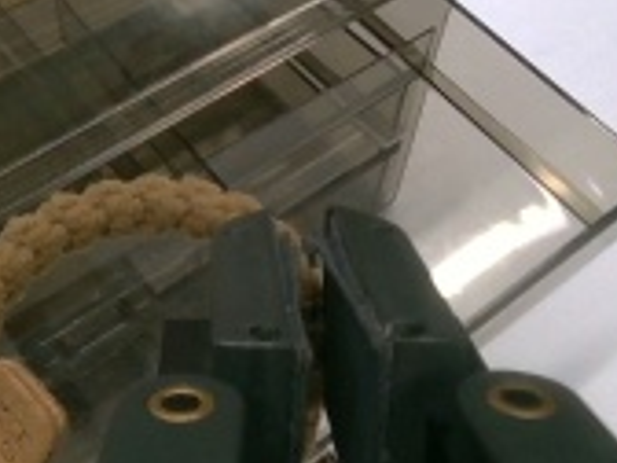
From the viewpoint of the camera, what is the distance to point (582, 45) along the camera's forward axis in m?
0.338

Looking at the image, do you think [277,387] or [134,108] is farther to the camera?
[134,108]

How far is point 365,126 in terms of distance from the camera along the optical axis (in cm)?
22.4

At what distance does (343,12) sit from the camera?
182 mm

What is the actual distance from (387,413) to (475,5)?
0.981 feet

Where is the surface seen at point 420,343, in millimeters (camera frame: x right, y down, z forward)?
(11, 11, 79)

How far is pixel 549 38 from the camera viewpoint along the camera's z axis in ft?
1.113

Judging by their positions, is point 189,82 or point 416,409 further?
point 189,82

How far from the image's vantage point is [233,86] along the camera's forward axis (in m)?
0.167

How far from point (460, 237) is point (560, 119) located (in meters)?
0.095

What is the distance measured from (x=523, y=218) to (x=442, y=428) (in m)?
0.219

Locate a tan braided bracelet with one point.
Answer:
(71, 233)

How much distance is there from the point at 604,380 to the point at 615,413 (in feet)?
0.035

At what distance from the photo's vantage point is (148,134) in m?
0.160

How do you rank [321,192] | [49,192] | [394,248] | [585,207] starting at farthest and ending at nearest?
[321,192] → [585,207] → [49,192] → [394,248]

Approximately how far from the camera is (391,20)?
20.7cm

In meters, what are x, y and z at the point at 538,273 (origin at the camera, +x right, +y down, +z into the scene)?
(0.043, 0.008, 0.158)

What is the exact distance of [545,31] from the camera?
342 mm
